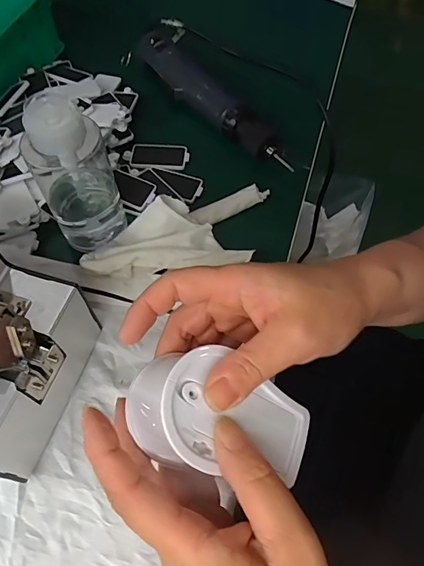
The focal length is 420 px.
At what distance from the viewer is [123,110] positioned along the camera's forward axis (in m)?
0.45

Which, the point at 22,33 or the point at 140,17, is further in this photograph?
the point at 140,17

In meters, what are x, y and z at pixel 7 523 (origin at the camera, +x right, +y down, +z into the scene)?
(-0.142, 0.166, 0.291)

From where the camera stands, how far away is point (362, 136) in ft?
5.98

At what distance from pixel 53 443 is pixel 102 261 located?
15.0 centimetres

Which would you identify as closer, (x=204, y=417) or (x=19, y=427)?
(x=204, y=417)

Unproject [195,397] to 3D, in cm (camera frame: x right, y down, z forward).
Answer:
(-0.9, 5.9, 21.8)

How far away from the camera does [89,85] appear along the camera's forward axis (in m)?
0.49

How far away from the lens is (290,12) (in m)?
0.66

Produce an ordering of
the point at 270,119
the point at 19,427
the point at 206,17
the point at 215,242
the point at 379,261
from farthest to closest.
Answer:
the point at 206,17 → the point at 270,119 → the point at 215,242 → the point at 19,427 → the point at 379,261

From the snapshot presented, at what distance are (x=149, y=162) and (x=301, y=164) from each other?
0.16 m

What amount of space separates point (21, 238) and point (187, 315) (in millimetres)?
229

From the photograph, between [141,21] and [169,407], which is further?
[141,21]

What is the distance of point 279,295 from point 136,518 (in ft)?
0.41

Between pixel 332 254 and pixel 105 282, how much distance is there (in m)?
0.56

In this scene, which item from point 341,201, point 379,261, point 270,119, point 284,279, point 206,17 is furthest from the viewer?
point 341,201

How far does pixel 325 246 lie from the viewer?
832 millimetres

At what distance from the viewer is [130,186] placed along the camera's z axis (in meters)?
0.42

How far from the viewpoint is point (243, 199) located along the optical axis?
0.42 m

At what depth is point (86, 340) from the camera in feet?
1.15

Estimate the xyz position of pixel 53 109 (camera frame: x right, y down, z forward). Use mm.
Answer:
(-114, -125, 302)

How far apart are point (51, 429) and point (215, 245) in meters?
0.20

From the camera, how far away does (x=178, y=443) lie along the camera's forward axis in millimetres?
204
